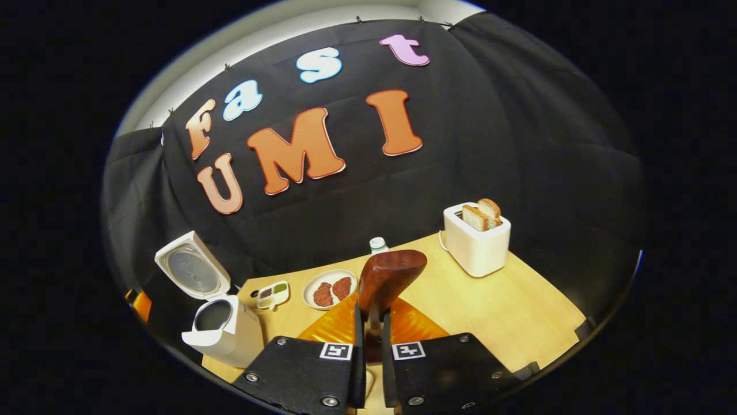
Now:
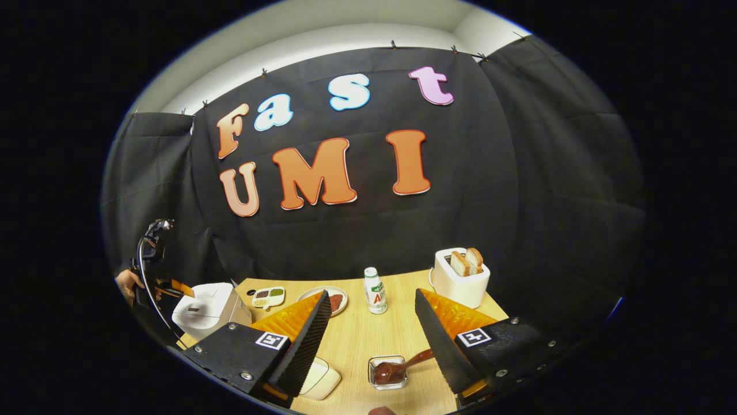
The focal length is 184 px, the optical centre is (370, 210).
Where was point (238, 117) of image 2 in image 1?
[206, 114]
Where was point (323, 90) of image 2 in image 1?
[291, 67]
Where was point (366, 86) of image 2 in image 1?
[336, 57]
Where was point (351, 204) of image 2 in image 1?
[340, 174]
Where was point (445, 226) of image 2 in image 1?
[446, 183]
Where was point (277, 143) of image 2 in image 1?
[249, 128]
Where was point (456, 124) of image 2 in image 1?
[437, 82]
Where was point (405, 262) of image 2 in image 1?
[410, 228]
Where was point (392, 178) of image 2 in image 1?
[380, 140]
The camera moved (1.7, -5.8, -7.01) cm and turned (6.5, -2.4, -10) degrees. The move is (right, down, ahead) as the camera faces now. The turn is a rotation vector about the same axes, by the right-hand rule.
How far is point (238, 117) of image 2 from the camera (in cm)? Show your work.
Same point in image 1: (206, 114)
Lens distortion: too large to triangulate
Depth: about 64.7 cm
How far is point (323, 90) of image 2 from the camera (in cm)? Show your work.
Same point in image 1: (291, 67)
Lens distortion: too large to triangulate
Depth: about 64.8 cm
